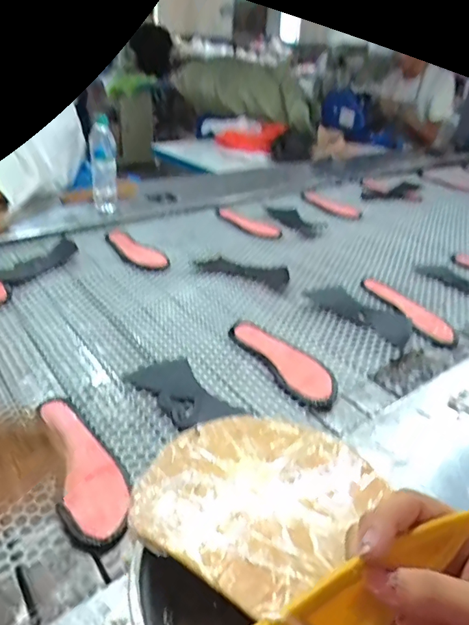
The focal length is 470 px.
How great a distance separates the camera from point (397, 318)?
855mm

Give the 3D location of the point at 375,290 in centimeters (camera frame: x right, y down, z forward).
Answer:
(27.9, -4.5, 93.2)

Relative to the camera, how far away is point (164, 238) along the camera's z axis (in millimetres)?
1123

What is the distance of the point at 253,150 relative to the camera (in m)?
1.918

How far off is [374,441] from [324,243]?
694 millimetres

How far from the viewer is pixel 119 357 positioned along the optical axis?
73.8 centimetres

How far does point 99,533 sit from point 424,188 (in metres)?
1.520

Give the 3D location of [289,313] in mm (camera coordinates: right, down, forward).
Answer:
(102, 2, 872)

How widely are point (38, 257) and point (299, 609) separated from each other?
0.934m

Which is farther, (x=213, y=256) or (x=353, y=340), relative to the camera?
(x=213, y=256)

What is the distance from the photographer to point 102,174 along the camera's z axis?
3.784 feet

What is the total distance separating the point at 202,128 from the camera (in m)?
2.022

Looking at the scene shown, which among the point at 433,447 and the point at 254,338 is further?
the point at 254,338

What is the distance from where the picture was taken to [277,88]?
2.174 m

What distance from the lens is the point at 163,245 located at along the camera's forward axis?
1092 millimetres

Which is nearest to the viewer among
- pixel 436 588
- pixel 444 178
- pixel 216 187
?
pixel 436 588

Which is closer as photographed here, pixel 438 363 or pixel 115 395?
pixel 115 395

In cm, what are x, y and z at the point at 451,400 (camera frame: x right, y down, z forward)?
(30.6, 12.4, 66.2)

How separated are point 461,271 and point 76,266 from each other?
0.883m

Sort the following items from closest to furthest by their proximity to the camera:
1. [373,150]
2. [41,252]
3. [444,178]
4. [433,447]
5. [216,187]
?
[433,447] < [41,252] < [216,187] < [444,178] < [373,150]

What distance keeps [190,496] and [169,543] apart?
0.046 meters

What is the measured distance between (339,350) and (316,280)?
0.921 ft

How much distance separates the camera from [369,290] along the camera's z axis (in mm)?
938
